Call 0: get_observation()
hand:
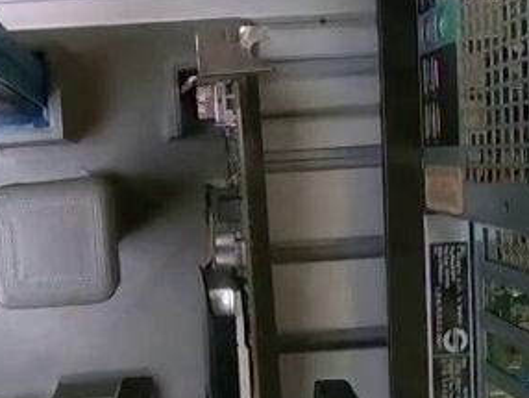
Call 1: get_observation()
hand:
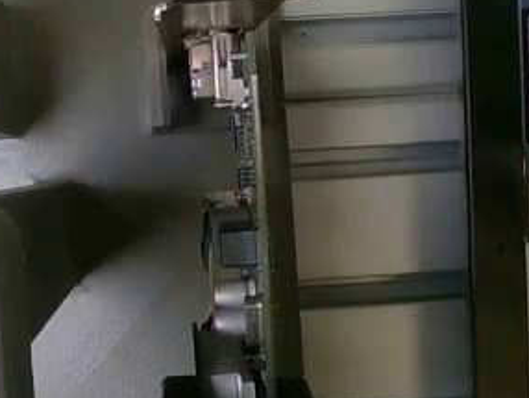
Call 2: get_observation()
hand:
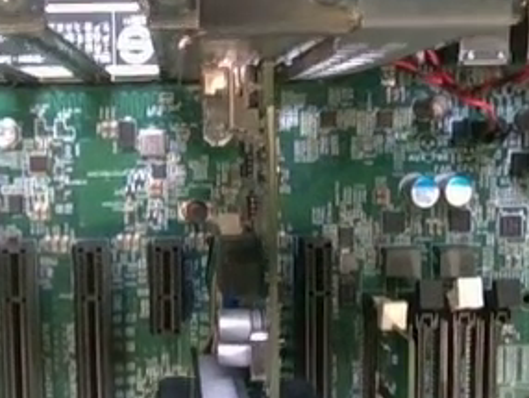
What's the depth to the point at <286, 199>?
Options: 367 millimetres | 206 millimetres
206 millimetres
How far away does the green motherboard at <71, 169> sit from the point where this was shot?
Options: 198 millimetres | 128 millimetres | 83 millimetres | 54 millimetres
198 millimetres
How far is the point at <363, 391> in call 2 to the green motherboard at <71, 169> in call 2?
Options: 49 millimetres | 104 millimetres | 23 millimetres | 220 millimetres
104 millimetres
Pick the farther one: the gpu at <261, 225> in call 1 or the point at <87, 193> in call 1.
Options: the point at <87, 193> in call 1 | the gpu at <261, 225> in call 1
the point at <87, 193> in call 1
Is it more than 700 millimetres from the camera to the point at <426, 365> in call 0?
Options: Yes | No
No
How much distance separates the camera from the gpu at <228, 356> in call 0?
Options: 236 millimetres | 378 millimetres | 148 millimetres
236 millimetres
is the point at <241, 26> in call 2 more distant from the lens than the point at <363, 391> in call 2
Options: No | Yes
No
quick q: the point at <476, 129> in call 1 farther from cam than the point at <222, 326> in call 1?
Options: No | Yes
Yes
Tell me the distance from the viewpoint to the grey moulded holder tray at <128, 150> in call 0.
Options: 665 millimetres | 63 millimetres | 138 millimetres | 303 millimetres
303 millimetres
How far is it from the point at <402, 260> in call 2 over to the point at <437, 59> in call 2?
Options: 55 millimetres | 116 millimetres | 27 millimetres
55 millimetres
